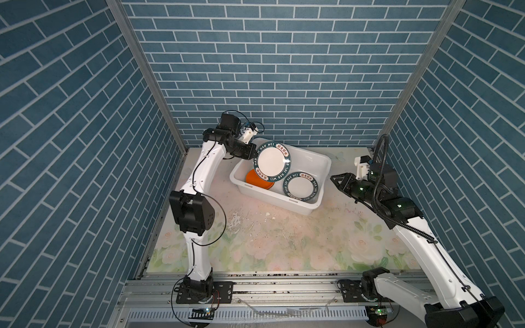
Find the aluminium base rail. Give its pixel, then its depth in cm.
(252, 290), 76.5 cm
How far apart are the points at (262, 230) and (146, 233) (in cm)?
51.5
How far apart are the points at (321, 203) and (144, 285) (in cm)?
76.2
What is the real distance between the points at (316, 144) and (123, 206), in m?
1.024
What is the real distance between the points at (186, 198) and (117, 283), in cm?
50.2
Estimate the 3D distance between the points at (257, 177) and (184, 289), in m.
0.504
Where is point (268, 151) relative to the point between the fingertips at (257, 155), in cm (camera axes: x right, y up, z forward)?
4.7, 1.6, 1.2
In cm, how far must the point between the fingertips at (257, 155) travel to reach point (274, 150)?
8.7
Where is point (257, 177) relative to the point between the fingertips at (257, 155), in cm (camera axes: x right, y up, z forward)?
0.4, -9.6, -0.1
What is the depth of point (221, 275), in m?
0.816
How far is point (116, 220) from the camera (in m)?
0.716
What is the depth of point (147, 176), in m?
0.908
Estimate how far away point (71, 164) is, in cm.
55.9
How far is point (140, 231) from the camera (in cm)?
85.5
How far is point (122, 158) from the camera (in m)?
0.746
